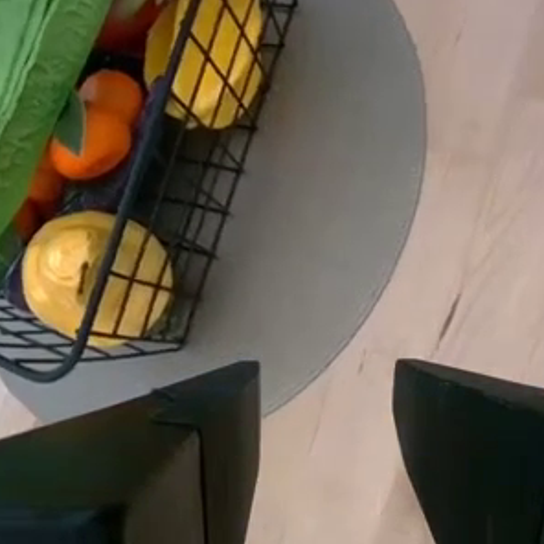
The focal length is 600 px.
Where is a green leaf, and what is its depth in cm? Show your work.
Location: (68, 127)
Edges: (68, 98), (68, 147)
Size in the image = 147 - 98 = 49 px
Physical size ~ 2.5 cm
Distance = focal length * physical size / size in the image = 600 * 2.5 / 49 = 30.6 cm
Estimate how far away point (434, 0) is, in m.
0.37
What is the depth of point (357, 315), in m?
0.34
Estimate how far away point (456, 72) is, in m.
0.35
